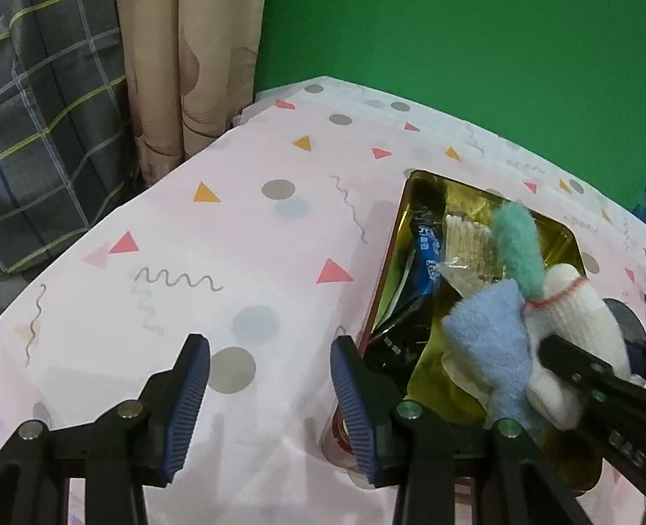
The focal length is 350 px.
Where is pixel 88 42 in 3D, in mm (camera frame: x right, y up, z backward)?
(-423, 418, -437)

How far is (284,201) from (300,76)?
1.307ft

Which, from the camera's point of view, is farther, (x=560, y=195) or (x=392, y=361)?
(x=560, y=195)

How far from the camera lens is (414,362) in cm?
20.9

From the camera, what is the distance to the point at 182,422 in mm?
78

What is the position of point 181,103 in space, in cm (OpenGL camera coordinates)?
(-19.3, 22.4, -41.8)

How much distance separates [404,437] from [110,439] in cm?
6.9

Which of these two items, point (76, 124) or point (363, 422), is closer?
point (363, 422)

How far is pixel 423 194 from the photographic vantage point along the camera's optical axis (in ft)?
0.98

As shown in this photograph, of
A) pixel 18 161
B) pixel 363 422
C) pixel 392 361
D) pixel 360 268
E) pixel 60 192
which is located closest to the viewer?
pixel 363 422

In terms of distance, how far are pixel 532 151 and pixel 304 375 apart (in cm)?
50.6

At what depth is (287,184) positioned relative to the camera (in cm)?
33.0

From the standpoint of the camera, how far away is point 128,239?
260mm

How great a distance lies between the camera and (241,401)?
0.623 ft

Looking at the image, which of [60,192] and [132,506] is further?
[60,192]

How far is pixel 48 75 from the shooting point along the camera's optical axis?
0.38 meters

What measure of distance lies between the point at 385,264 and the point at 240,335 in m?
0.10

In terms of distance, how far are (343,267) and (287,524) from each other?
7.30 inches

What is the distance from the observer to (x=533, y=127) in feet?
1.47

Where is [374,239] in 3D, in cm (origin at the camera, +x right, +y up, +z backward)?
(4.4, 1.9, -29.2)

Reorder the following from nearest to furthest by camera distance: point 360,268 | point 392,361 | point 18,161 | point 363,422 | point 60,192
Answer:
point 363,422
point 392,361
point 360,268
point 18,161
point 60,192

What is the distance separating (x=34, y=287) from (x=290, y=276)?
0.717 ft

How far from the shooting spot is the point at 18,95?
0.34 metres
